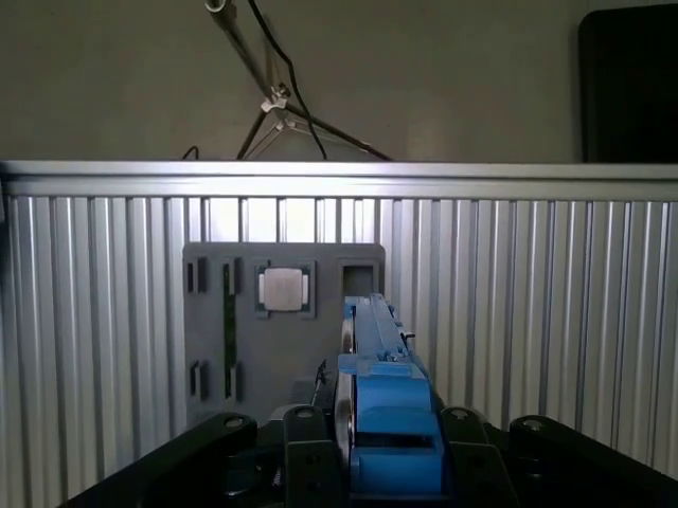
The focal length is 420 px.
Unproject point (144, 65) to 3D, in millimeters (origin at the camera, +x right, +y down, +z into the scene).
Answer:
(-570, -556, 1193)

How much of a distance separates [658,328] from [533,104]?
3.065ft

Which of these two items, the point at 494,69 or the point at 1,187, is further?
the point at 494,69

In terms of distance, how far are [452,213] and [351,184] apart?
10.9 cm

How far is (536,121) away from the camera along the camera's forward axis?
118.5cm

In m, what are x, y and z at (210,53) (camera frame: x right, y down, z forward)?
(-0.378, -0.587, 1.189)

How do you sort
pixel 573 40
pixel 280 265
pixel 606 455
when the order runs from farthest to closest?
pixel 573 40 > pixel 280 265 > pixel 606 455

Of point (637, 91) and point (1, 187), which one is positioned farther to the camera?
point (637, 91)

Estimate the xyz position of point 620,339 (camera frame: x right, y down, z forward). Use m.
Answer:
(0.297, 0.088, 0.436)

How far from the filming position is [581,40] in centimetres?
114.1

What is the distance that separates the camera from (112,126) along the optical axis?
3.953 ft

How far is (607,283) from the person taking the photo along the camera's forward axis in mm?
432

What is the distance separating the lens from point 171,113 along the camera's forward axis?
1199mm

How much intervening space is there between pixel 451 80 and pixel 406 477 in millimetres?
1258

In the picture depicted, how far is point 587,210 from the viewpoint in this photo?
43.0cm

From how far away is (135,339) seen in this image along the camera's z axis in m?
0.436

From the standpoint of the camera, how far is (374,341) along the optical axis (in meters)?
0.145

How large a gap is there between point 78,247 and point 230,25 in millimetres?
331

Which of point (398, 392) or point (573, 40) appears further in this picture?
point (573, 40)

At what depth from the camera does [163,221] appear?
16.81 inches

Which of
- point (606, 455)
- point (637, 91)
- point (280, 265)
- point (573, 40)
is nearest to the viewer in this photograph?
point (606, 455)

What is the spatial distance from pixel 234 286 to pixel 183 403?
0.147 metres

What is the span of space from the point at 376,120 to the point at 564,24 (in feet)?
1.976
